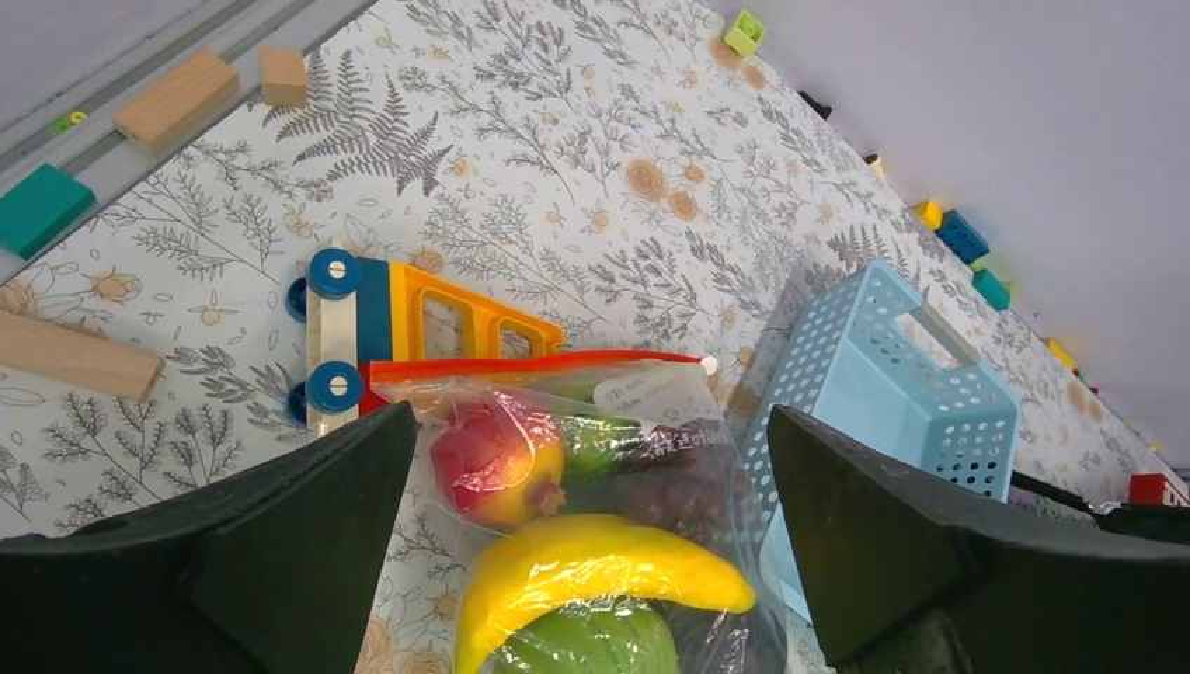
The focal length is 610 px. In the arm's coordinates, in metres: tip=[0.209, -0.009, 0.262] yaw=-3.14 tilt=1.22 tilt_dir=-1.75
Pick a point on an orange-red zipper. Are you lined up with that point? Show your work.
Orange-red zipper: at (390, 371)
Going straight down, the gripper lands at: (433, 476)
Error right in the picture ≈ -0.023 m
Error up in the picture ≈ 0.058 m
Picture right, in the arm's axes = (cos(yaw), sin(yaw)) = (cos(-3.14), sin(-3.14)) = (-1.000, -0.002)
Picture up, in the arm's axes = (-sin(yaw), cos(yaw)) = (0.002, -1.000)
Move = error right · picture right + error up · picture up = -0.023 · (-1.000, -0.002) + 0.058 · (0.002, -1.000) = (0.023, -0.058) m
Target = tip + move = (0.209, -0.009) + (0.023, -0.058) = (0.232, -0.067) m
Length of the move = √(0.023² + (-0.058)²) = 0.062 m
Lined up (within 0.02 m)? 0.062 ≥ 0.02, so no
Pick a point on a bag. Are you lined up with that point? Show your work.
Bag: at (576, 457)
Going straight down, the gripper lands at: (433, 476)
Error right in the picture ≈ 0.069 m
Error up in the picture ≈ 0.012 m
Picture right, in the arm's axes = (cos(yaw), sin(yaw)) = (cos(-3.14), sin(-3.14)) = (-1.000, -0.002)
Picture up, in the arm's axes = (-sin(yaw), cos(yaw)) = (0.002, -1.000)
Move = error right · picture right + error up · picture up = 0.069 · (-1.000, -0.002) + 0.012 · (0.002, -1.000) = (-0.069, -0.012) m
Target = tip + move = (0.209, -0.009) + (-0.069, -0.012) = (0.140, -0.021) m
Length of the move = √((-0.069)² + (-0.012)²) = 0.070 m
Lined up (within 0.02 m)? 0.070 ≥ 0.02, so no
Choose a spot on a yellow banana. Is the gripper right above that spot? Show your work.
Yellow banana: at (576, 558)
Going straight down, the gripper lands at: (433, 476)
Error right in the picture ≈ 0.058 m
Error up in the picture ≈ -0.037 m
Picture right, in the arm's axes = (cos(yaw), sin(yaw)) = (cos(-3.14), sin(-3.14)) = (-1.000, -0.002)
Picture up, in the arm's axes = (-sin(yaw), cos(yaw)) = (0.002, -1.000)
Move = error right · picture right + error up · picture up = 0.058 · (-1.000, -0.002) + (-0.037) · (0.002, -1.000) = (-0.058, 0.037) m
Target = tip + move = (0.209, -0.009) + (-0.058, 0.037) = (0.151, 0.028) m
Length of the move = √((-0.058)² + 0.037²) = 0.069 m
Lined up (within 0.02 m)? 0.069 ≥ 0.02, so no
